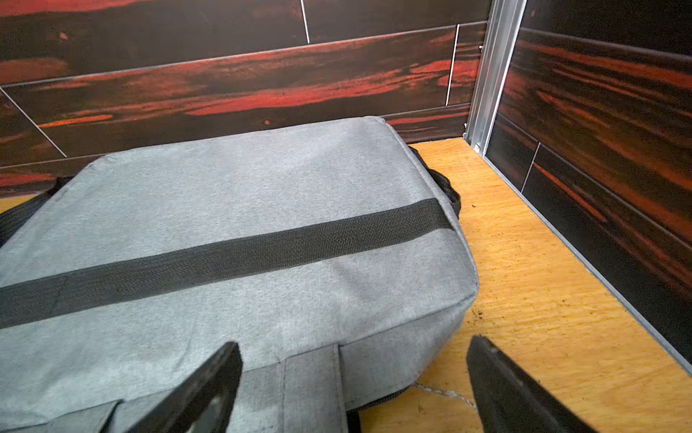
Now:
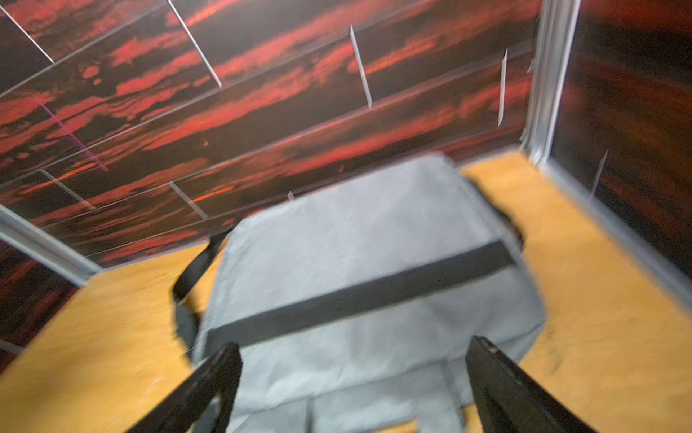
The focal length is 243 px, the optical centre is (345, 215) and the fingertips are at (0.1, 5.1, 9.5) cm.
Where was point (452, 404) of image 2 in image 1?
[340, 405]
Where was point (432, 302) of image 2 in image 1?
[340, 264]
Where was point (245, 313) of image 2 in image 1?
[55, 269]
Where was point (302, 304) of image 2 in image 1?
[153, 258]
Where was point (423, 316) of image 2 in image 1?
[325, 281]
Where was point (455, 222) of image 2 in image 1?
[386, 178]
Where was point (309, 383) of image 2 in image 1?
[124, 378]
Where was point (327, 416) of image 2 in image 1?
out of view
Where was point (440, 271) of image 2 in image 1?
[357, 228]
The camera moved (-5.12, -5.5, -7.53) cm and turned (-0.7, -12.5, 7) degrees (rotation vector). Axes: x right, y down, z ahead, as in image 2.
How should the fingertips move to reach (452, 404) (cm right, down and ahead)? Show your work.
In image 1: (340, 405)
Lens distortion: small
Corrected for the turn = (340, 405) rotated by (0.7, 12.5, -7) degrees = (417, 402)
Disparity in x = 417 − 452 = -35 px
Pixels from centre = 417 − 345 = 72 px
Depth = (focal length × move right − pixels from centre × move ahead) ÷ disparity = (243 × (-5.12) − 72 × (-7.53)) ÷ (-35) = (-1244.16 − (-542.16)) ÷ (-35) = -702 ÷ (-35) = 20.1 cm
Right of the camera ≈ 8.8 cm
Down from the camera ≈ 14.6 cm
Offset = (right, down, depth) − fingertips = (8.8, 14.6, 20.1) − (0.1, 5.1, 9.5) = (8.7, 9.5, 10.6) cm
Would closing now pinch that exact spot? no
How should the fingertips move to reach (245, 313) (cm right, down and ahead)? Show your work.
In image 1: (55, 269)
Lens distortion: small
Corrected for the turn = (55, 269) rotated by (0.7, 12.5, -7) degrees = (165, 282)
Disparity in x = 165 − 245 = -80 px
Pixels from centre = 165 − 345 = -180 px
Depth = (focal length × move right − pixels from centre × move ahead) ÷ disparity = (243 × (-5.12) − (-180) × (-7.53)) ÷ (-80) = (-1244.16 − 1355.4) ÷ (-80) = -2599.56 ÷ (-80) = 32.5 cm
Right of the camera ≈ -13.4 cm
Down from the camera ≈ 12.3 cm
Offset = (right, down, depth) − fingertips = (-13.4, 12.3, 32.5) − (0.1, 5.1, 9.5) = (-13.5, 7.2, 23.0) cm
Would closing now pinch that exact spot? no
